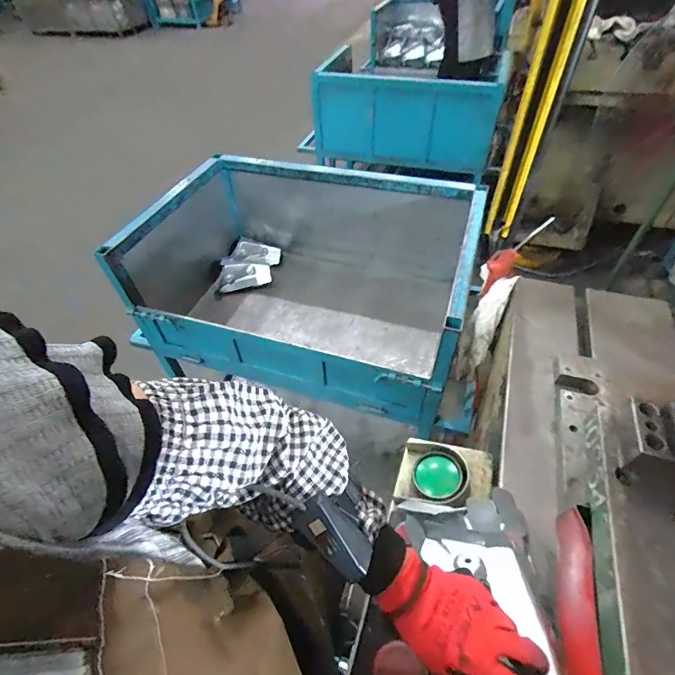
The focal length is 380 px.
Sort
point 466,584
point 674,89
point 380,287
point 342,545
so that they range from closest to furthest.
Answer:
point 342,545, point 466,584, point 380,287, point 674,89

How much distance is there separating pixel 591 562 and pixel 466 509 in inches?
5.19

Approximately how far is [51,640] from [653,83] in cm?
274.7

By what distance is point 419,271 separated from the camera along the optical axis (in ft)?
4.881

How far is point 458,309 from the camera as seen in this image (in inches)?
33.99

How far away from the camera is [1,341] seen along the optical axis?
17.5cm

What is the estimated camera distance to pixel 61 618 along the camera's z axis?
14.8 centimetres

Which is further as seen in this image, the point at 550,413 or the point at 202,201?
the point at 202,201

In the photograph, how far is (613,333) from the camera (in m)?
0.710

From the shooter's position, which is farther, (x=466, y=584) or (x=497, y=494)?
(x=497, y=494)

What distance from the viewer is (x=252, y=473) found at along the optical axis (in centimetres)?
29.0

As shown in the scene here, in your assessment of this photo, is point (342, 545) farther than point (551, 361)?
No

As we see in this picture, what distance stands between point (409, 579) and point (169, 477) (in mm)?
254

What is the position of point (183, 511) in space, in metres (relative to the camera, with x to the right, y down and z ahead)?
(-0.104, 0.117, 0.259)

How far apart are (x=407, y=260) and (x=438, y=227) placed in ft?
0.575

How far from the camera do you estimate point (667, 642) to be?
12.80 inches

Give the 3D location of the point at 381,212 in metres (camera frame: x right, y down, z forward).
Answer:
(0.158, -0.448, 1.380)

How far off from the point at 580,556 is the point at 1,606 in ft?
1.658

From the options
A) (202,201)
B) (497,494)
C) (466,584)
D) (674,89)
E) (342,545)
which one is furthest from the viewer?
(674,89)

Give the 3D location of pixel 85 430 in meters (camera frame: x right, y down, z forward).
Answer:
(-0.118, 0.043, 0.180)

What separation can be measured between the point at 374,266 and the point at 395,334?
1.156 feet

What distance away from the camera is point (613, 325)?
2.375 ft

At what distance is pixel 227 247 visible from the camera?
1515mm
